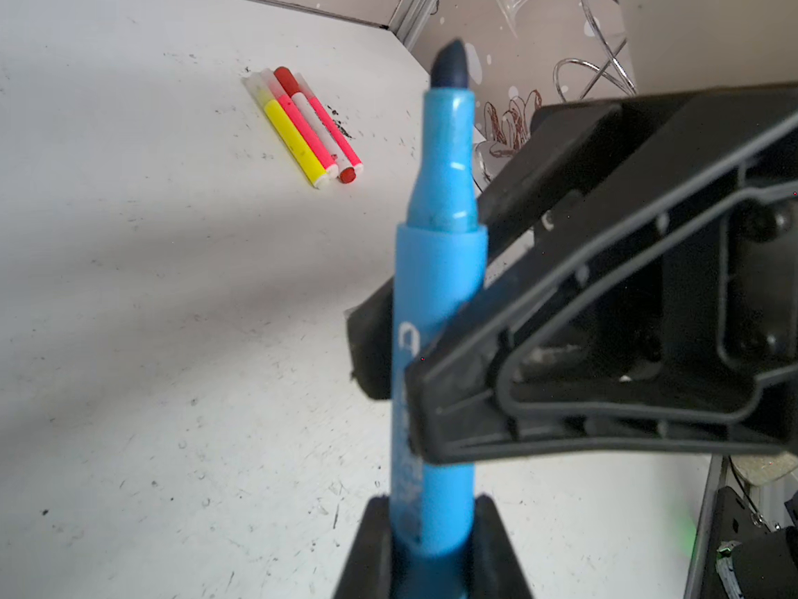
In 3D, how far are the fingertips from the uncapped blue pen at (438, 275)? ~5.2 cm
